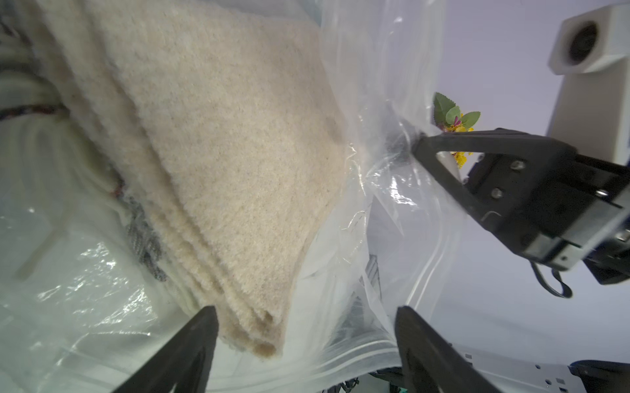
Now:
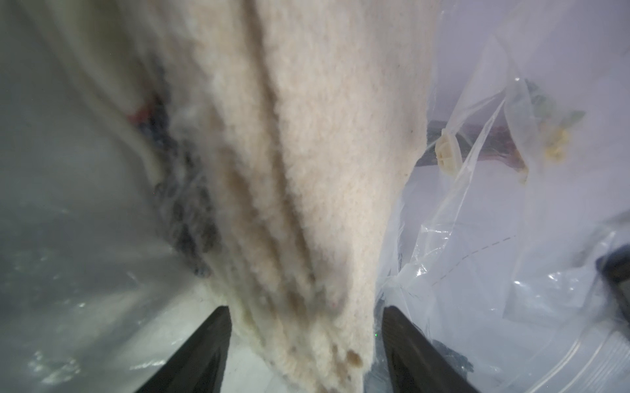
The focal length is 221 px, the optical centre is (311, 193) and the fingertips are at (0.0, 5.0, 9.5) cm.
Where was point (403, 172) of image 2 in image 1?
[325, 189]
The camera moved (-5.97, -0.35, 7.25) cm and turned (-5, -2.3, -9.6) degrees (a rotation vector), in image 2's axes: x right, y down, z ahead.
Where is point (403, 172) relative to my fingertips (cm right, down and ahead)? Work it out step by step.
Match in image 1: (325, 189)
Lens distortion: small
Corrected for the turn = (325, 189) rotated by (5, 2.3, 9.6) degrees = (336, 173)
Parallax in x = 336 - 403 = -67 px
Pixels from centre = 336 - 311 = 25 px
Depth = (focal length * move right - pixels from centre * move ahead) / parallax = (221 * (-5.97) - 25 * 7.25) / (-67) = (-1319.37 - 181.25) / (-67) = -1500.62 / (-67) = 22.4 cm
Right of the camera = (x - centre x) * depth / focal length = (403 - 311) * 22.4 / 221 = 9.3 cm
Down from the camera = (y - centre y) * depth / focal length = (172 - 193) * 22.4 / 221 = -2.1 cm
Offset = (right, down, depth) - fingertips = (9.3, -2.1, 22.4) - (0.0, 5.0, 9.5) = (9.3, -7.1, 12.9) cm
Between the fingers? no
